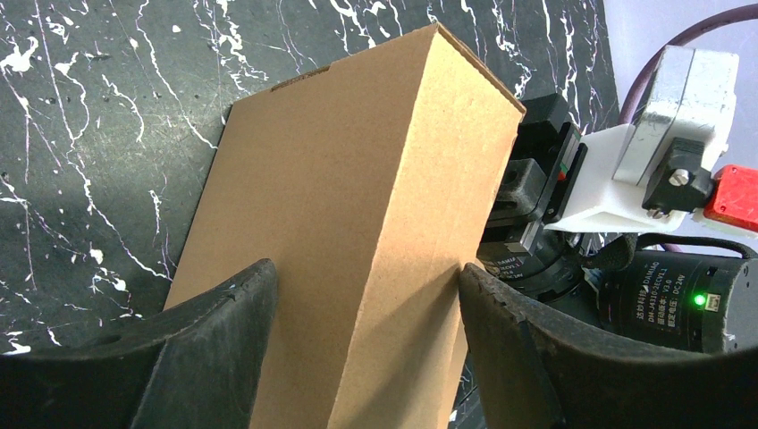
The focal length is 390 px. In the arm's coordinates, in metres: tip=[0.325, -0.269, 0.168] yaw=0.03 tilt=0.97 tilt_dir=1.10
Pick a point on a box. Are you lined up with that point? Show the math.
Box: pixel (364, 151)
Spot straight below the gripper: (365, 264)
Gap right in the image ~ -0.009 m
Gap up in the image ~ 0.041 m
Image right, in the arm's axes = (cos(yaw), sin(yaw)) = (cos(0.03), sin(0.03)) = (1.000, 0.030)
Image up, in the arm's axes = (-sin(yaw), cos(yaw)) = (-0.030, 1.000)
Move = gap right * image right + gap up * image up = -0.009 * (1.000, 0.030) + 0.041 * (-0.030, 1.000) = (-0.010, 0.041) m
Goal = tip + move = (0.325, -0.269) + (-0.010, 0.041) = (0.315, -0.228) m
Distance to move = sqrt((-0.010)**2 + 0.041**2) = 0.042 m
Lined up (within 0.02 m)? 0.042 >= 0.02, so no
